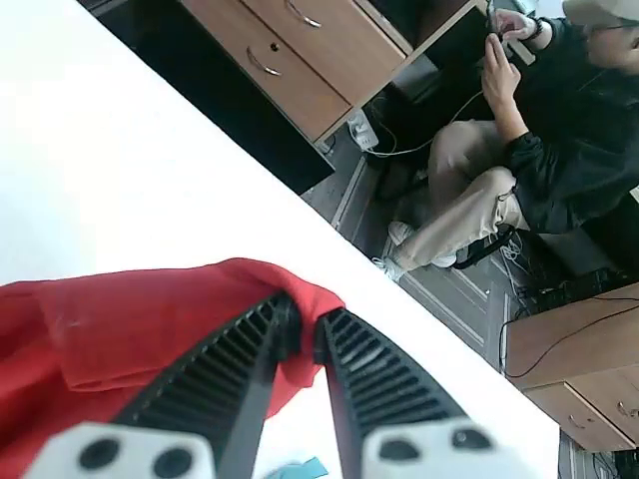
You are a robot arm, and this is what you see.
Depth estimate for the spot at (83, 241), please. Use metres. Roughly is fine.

It's roughly 0.31 metres from the lens.

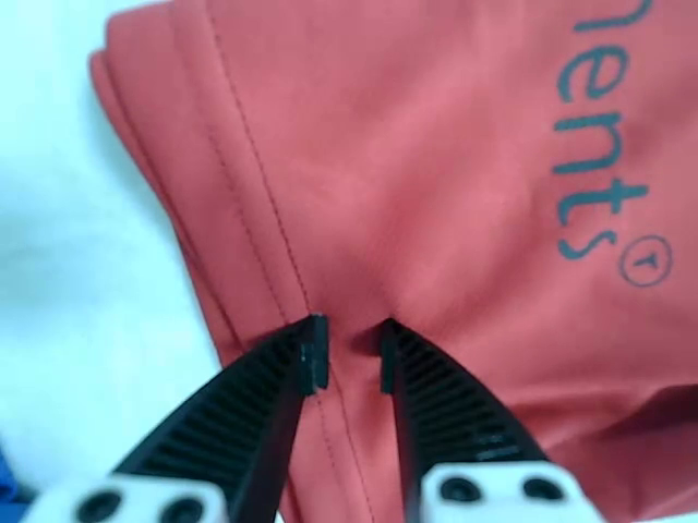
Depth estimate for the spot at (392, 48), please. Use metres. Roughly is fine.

It's roughly 0.10 metres from the lens.

